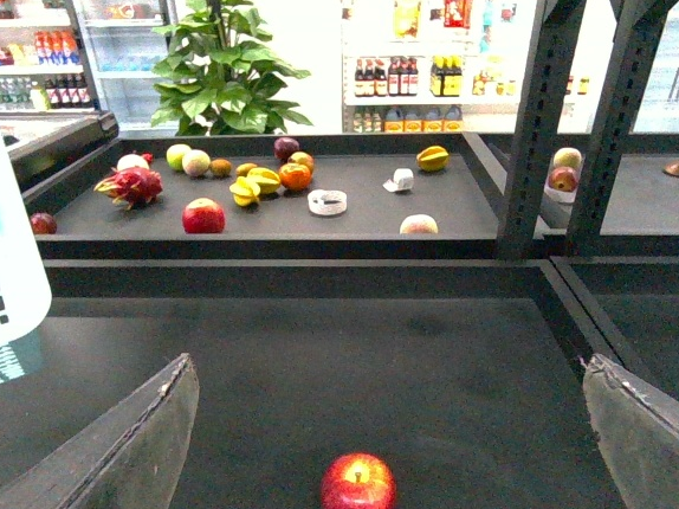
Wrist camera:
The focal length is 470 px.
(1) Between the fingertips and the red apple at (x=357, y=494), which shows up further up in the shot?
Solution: the fingertips
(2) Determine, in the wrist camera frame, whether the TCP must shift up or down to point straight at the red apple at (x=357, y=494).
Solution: down
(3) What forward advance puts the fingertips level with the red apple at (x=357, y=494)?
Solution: roughly 20.6 cm
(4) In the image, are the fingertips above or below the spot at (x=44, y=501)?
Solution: above
